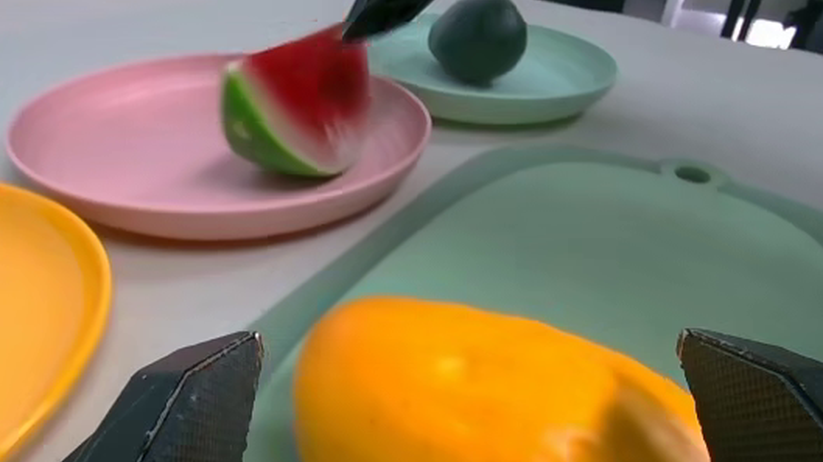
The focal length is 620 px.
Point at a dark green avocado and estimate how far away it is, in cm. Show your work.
Position in the image: (476, 39)
Endpoints: (441, 64), (519, 12)
Size in pixels = √((519 - 441)² + (64 - 12)²) = 94 px
True size ≈ 5.6 cm
Distance = focal length × true size / size in pixels = 620 × 5.6 / 94 = 36.9 cm
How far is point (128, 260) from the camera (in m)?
0.235
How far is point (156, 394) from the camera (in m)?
0.071
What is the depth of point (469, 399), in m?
0.109
